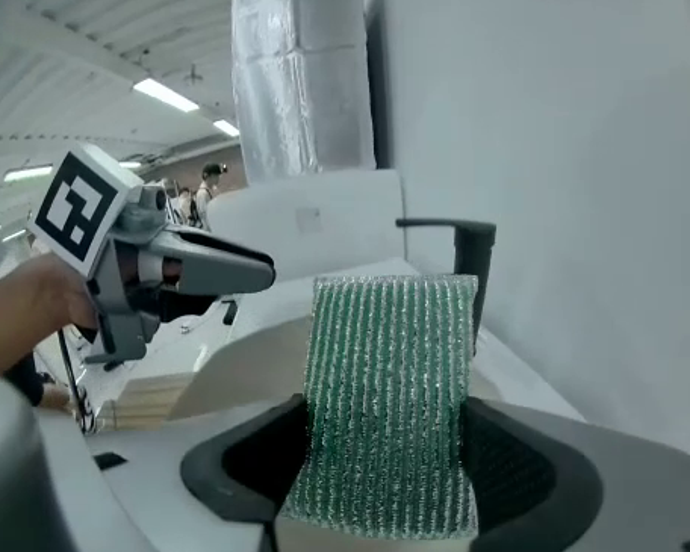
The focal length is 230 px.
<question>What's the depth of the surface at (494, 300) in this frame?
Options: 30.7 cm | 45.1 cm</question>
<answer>30.7 cm</answer>
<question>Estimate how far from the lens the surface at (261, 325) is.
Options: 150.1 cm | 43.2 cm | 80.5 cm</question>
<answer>43.2 cm</answer>
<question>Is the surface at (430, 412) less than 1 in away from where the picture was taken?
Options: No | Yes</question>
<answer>No</answer>
